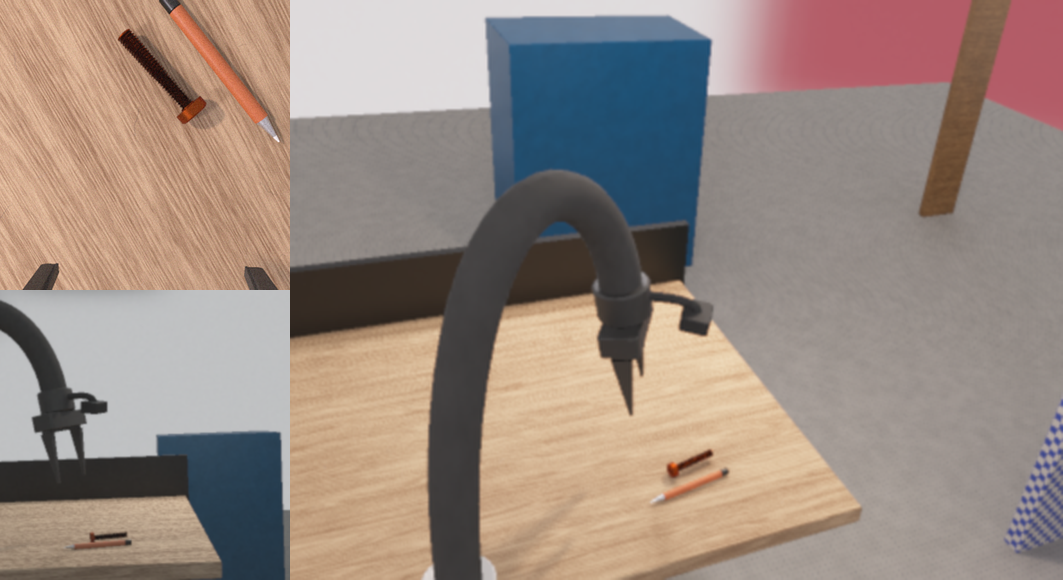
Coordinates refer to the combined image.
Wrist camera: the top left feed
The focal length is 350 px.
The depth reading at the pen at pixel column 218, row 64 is 24.3 cm.
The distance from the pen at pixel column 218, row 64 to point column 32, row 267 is 22.1 cm.
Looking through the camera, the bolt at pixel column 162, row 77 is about 24.4 cm away.
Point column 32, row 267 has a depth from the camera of 29.0 cm.
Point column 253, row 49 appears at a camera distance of 24.9 cm.
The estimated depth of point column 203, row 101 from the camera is 24.2 cm.
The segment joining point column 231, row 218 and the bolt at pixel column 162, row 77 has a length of 12.0 cm.
